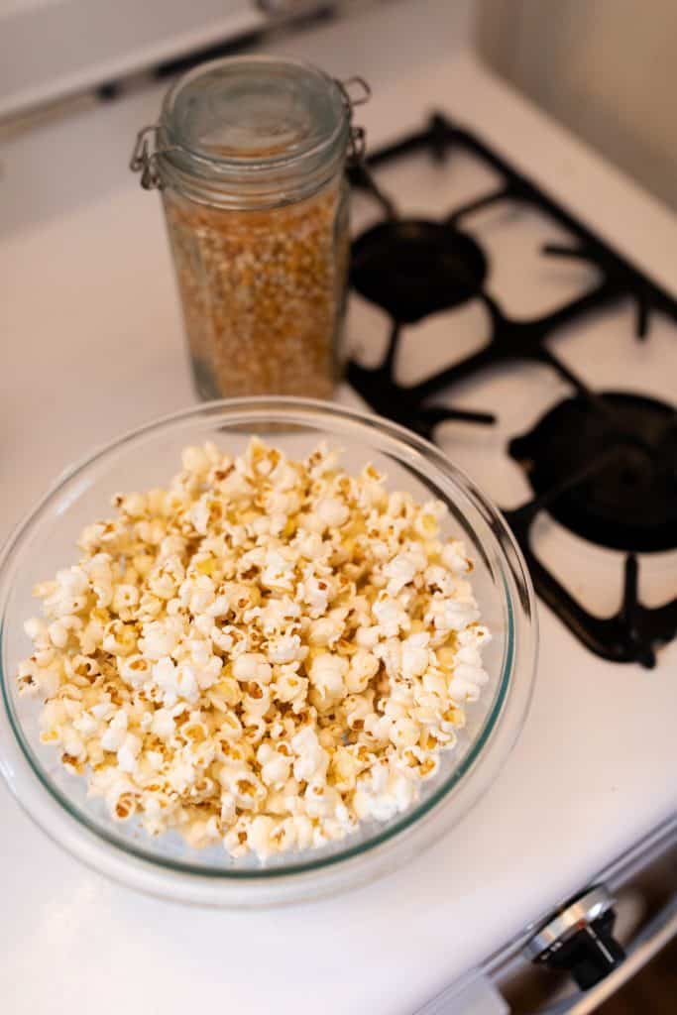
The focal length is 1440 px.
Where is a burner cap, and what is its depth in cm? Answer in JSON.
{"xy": [416, 267], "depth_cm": 91.3}
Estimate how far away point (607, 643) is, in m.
0.74
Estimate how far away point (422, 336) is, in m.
0.88
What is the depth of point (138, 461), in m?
0.77
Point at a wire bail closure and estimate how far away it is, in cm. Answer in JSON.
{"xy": [154, 154], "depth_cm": 72.7}
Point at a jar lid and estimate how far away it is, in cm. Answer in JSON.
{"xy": [253, 130], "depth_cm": 73.2}
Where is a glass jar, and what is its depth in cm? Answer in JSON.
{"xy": [257, 221], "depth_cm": 73.2}
